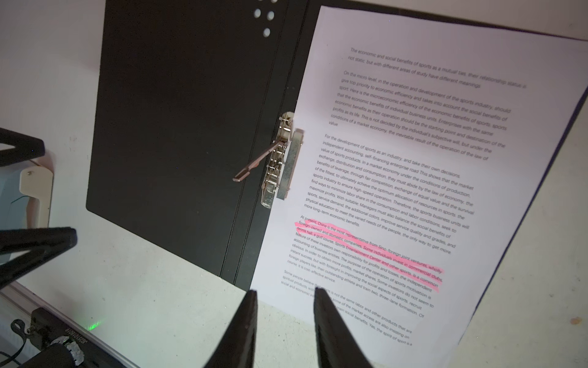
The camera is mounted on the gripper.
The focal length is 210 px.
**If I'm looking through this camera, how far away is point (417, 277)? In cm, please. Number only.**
20.2

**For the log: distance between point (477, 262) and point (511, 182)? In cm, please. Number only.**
7.1

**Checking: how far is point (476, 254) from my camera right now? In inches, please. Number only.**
7.4

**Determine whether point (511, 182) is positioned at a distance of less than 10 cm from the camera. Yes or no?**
No.

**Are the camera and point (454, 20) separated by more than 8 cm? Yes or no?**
Yes.

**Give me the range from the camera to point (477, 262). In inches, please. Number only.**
7.4

